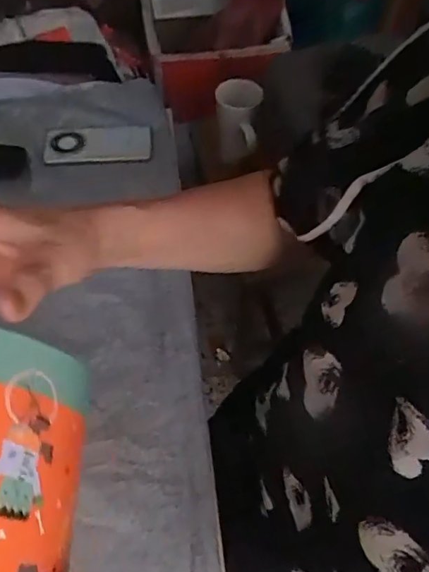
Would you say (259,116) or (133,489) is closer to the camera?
(133,489)

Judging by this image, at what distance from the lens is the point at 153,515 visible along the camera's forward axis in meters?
0.489

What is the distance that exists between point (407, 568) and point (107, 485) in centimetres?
30.4

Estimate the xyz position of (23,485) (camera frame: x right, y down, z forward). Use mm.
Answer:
(-94, 98, 246)

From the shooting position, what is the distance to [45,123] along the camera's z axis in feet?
2.685

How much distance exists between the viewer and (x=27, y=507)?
0.243 metres

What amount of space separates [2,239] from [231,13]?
1.651 metres

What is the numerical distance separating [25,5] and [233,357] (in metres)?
1.102

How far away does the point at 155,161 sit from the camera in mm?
819

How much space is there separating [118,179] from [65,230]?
1.592ft

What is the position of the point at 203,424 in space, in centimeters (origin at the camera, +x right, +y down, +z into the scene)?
(-1.2, 14.6, 53.8)

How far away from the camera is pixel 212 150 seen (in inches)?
57.35

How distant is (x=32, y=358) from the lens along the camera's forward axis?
28.1 centimetres

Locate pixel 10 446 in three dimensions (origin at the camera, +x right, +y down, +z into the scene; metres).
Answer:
(-0.101, 0.080, 0.247)

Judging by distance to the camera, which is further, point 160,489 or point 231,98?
point 231,98

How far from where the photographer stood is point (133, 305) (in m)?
0.624

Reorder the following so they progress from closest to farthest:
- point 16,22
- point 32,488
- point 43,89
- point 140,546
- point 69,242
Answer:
point 32,488 < point 69,242 < point 140,546 < point 43,89 < point 16,22

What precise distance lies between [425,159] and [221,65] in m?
1.202

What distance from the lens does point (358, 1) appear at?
182.9cm

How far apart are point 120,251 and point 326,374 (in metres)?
0.173

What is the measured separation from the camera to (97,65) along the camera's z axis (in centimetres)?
119.6

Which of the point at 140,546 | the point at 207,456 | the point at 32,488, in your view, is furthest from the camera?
the point at 207,456
